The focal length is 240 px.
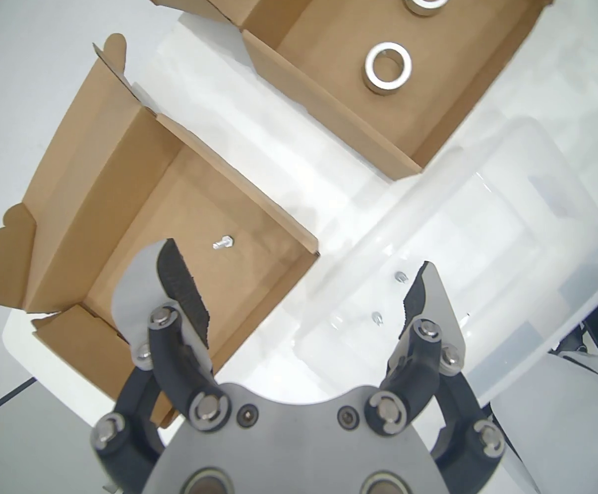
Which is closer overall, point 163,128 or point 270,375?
point 163,128

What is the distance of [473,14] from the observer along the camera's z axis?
0.25 meters

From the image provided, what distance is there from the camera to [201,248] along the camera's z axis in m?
0.31

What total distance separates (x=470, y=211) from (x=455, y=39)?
7.84 inches

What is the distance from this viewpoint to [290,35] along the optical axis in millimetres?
265

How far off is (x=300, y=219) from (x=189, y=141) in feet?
0.49

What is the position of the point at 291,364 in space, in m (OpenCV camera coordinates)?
(-0.010, 0.169, 0.337)

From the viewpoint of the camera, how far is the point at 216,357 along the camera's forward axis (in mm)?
318

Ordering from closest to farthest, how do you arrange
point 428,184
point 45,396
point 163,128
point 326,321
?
point 163,128 < point 428,184 < point 326,321 < point 45,396

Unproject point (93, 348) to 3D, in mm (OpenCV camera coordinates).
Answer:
(-281, 138, 304)

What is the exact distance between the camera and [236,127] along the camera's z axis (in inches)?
11.34

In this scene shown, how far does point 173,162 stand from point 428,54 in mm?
328

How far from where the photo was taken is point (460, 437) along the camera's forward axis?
63 mm

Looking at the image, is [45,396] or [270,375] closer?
[270,375]

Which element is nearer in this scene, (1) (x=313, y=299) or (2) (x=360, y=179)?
(2) (x=360, y=179)

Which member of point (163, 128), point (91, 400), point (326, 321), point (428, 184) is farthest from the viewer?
point (91, 400)

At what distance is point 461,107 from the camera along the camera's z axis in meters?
0.24

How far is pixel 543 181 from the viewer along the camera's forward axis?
234 mm

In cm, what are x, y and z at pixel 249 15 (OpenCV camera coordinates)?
(-4.6, -21.3, 20.8)

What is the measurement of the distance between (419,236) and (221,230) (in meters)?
0.25

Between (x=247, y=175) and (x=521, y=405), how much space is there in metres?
0.53

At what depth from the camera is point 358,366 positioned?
0.33m

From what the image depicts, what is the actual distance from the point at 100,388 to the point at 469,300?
0.50 metres
